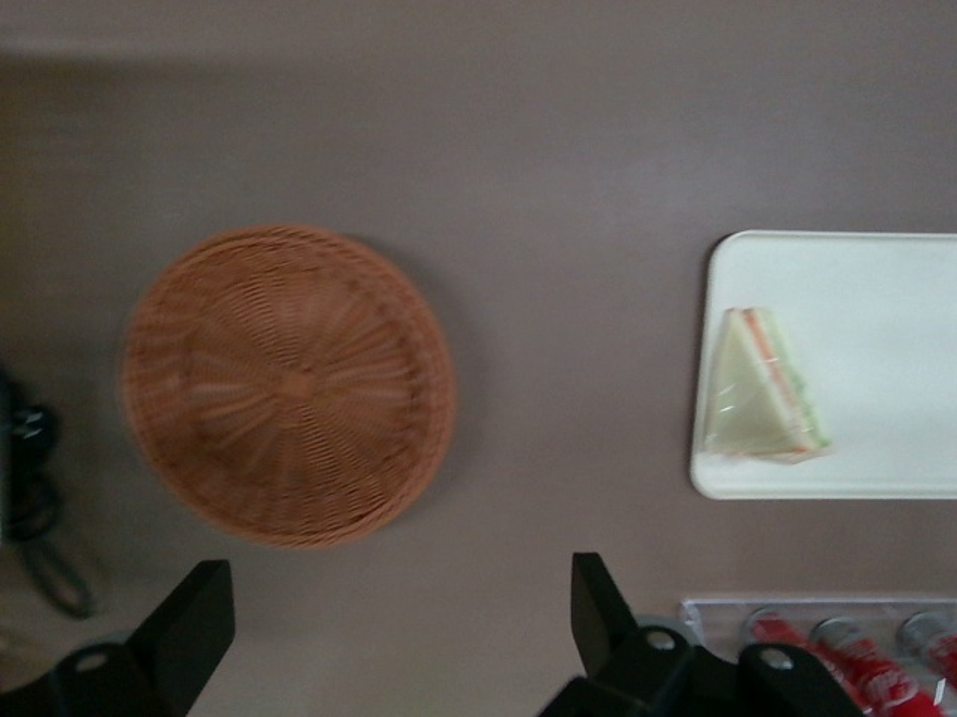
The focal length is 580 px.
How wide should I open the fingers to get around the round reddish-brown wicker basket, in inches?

11.5 inches.

